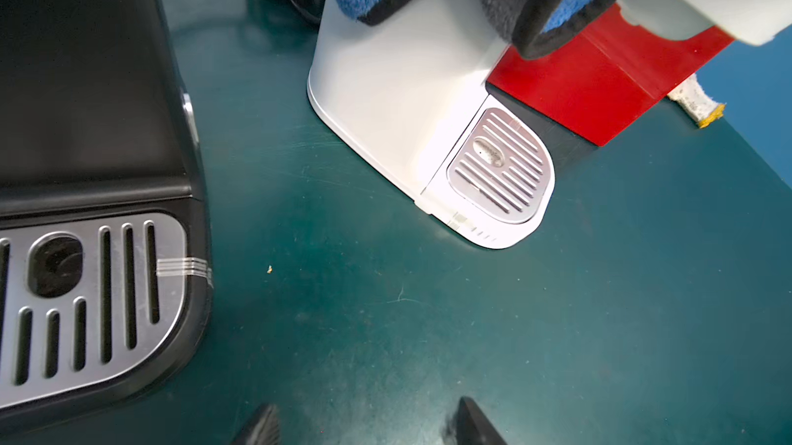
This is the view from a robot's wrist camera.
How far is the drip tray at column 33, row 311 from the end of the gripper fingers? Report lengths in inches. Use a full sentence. The gap from the gripper tips to the drip tray at column 33, row 311 is around 5.6in.
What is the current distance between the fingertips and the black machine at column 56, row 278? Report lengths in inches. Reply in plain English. Straight-line range from the fingertips to the black machine at column 56, row 278: 5.9in.
